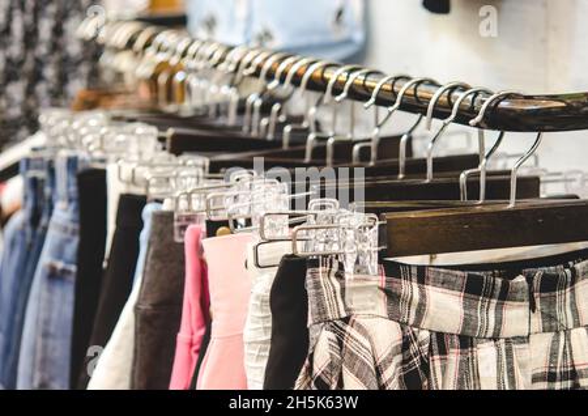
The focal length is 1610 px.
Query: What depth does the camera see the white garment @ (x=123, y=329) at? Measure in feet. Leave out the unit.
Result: 7.4
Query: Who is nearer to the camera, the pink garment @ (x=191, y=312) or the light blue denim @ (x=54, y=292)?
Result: pink garment
